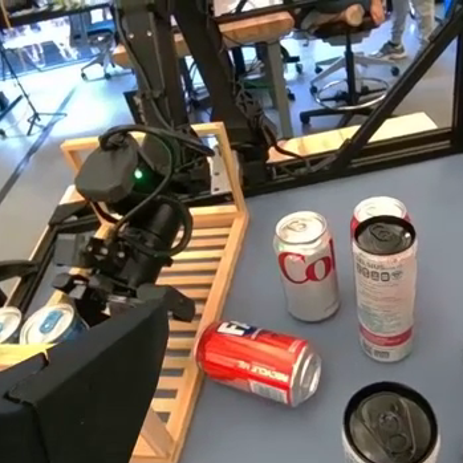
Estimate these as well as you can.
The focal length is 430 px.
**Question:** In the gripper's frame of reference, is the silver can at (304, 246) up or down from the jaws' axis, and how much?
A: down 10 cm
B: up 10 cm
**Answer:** A

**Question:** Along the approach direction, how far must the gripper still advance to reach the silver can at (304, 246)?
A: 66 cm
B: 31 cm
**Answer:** B

